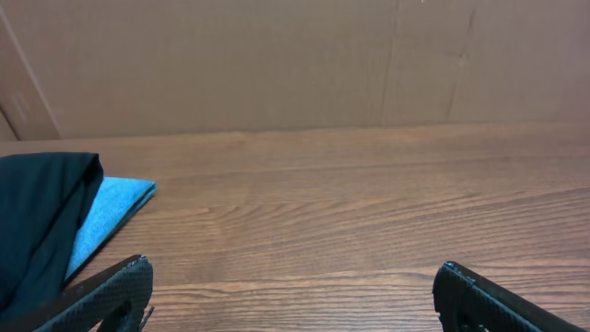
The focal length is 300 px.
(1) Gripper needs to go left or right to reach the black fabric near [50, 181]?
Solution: Left
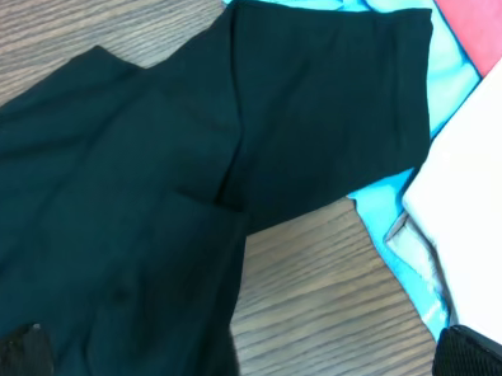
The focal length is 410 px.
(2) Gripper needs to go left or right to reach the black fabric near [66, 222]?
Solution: Left
